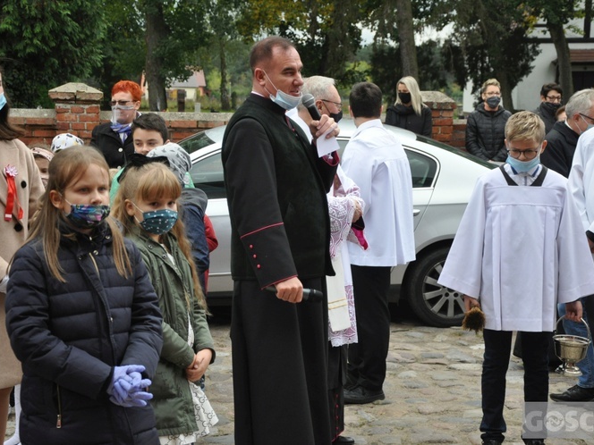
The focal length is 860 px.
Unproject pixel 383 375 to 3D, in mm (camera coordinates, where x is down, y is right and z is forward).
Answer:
(1048, 590, 5877)

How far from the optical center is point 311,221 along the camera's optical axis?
3906 millimetres

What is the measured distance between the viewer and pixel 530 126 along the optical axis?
15.3ft

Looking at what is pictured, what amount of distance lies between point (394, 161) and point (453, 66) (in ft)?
95.4

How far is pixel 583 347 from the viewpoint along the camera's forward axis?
5143 mm

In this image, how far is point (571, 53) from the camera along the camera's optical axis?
132ft

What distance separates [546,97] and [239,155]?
6.79m

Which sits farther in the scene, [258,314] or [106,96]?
[106,96]

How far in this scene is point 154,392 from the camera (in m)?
3.51

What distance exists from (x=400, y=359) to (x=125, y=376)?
13.7 ft

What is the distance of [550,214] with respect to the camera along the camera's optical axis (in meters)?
4.66

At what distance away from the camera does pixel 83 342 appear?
3076mm

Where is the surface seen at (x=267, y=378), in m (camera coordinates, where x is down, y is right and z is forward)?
(0.70, -0.13, 3.86)

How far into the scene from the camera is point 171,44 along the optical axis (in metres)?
36.1

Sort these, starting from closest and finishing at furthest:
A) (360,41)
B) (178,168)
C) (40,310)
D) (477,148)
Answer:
(40,310) → (178,168) → (477,148) → (360,41)

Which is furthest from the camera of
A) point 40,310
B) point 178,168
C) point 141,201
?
point 178,168

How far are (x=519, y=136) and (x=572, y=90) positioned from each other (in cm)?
2867

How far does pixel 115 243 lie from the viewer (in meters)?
3.23

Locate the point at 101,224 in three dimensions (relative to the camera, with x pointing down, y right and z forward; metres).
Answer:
(0.01, -0.73, 3.23)

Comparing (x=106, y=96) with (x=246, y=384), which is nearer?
(x=246, y=384)

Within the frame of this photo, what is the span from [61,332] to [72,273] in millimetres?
213

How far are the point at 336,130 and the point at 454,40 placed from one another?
2604 centimetres

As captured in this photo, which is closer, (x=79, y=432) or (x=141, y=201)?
(x=79, y=432)
